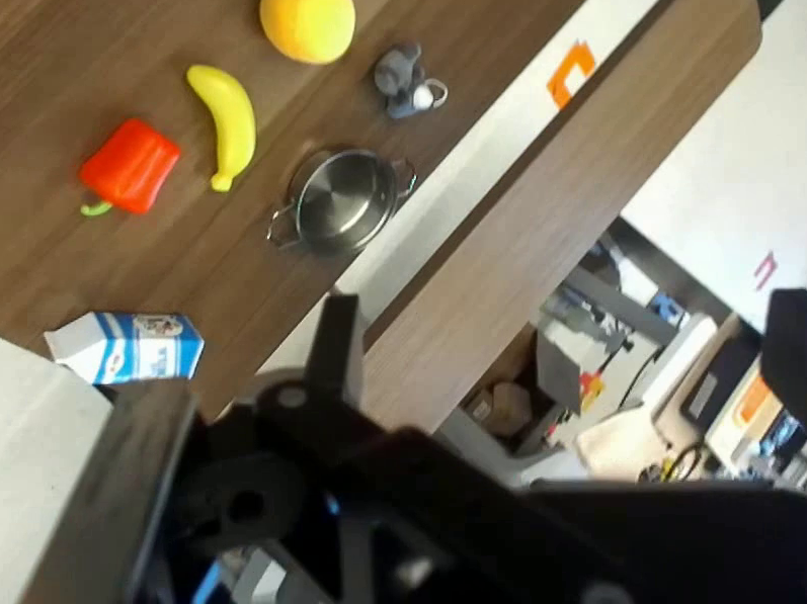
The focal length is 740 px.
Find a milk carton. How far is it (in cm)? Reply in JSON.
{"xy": [149, 348], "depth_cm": 56.4}
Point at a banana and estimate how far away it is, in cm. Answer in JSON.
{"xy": [227, 123], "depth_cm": 52.5}
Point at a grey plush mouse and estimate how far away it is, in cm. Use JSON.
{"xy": [399, 81], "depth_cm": 60.4}
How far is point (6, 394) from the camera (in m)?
1.32
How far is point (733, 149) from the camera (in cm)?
225.8
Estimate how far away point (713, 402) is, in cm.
142.4
